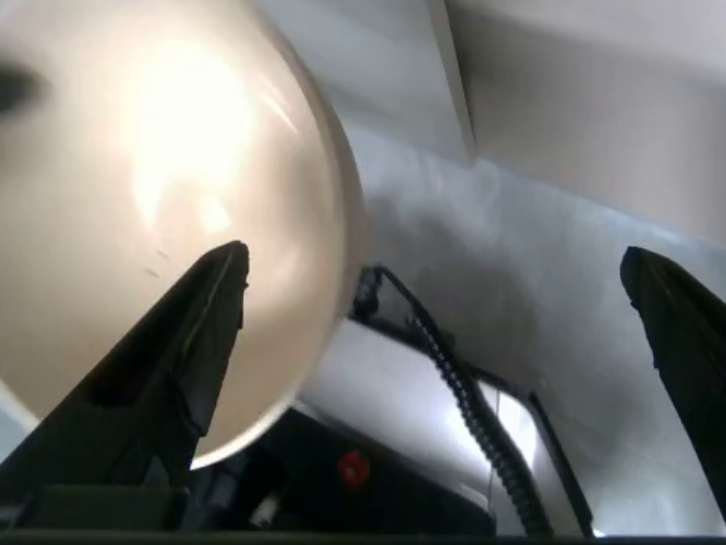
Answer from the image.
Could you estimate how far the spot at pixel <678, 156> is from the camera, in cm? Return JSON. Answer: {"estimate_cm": 46.6}
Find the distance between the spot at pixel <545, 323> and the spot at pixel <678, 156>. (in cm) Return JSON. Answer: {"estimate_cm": 24.8}
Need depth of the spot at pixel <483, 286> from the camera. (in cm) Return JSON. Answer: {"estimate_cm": 64.3}
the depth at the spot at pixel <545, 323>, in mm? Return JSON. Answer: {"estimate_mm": 618}
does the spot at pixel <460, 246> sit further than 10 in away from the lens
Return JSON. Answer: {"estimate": true}
